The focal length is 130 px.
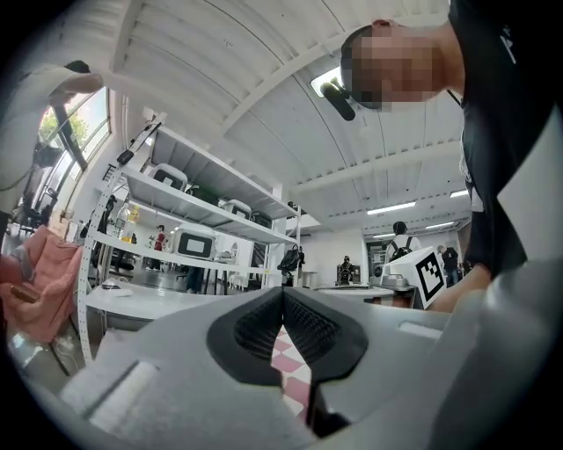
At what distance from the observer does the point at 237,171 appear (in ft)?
4.18

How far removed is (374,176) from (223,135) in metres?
2.79

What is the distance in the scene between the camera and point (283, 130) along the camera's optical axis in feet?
6.04

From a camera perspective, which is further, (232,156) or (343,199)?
(343,199)

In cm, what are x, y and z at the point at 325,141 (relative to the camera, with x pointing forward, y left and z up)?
(193.7, -74.4, 138.0)

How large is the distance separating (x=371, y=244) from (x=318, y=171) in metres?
5.18

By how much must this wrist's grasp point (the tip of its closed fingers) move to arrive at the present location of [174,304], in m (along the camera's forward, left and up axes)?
(0.714, 0.892, -0.619)

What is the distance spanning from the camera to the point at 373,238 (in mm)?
5537

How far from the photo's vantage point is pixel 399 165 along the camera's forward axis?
73.79 inches

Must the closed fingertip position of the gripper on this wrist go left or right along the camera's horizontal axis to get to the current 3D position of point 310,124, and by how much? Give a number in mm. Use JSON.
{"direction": "right", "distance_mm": 438}

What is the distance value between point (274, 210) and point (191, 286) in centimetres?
233.1

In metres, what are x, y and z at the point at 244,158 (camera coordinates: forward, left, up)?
(2.136, 0.630, 1.139)

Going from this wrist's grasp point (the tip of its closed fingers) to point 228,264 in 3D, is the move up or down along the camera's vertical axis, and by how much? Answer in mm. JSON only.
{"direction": "down", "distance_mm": 291}

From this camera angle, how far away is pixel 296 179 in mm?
3012

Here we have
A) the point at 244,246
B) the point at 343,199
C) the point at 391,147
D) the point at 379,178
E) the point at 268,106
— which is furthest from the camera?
the point at 244,246

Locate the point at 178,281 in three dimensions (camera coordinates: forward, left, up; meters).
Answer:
(3.639, 3.502, -1.977)

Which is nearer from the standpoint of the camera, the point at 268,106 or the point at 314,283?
the point at 268,106

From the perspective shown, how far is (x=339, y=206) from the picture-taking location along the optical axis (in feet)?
12.82

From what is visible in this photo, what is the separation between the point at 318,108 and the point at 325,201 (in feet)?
8.61

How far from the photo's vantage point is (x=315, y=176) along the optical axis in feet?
9.27

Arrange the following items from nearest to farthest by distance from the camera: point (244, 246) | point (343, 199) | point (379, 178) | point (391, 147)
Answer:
point (391, 147) < point (379, 178) < point (343, 199) < point (244, 246)

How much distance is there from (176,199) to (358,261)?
227.45 inches

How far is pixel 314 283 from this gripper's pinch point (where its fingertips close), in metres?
5.90

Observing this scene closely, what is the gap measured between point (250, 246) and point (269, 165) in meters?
2.97

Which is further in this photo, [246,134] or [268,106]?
[246,134]

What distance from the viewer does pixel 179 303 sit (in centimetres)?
87.3

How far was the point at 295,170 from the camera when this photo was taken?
2722 mm
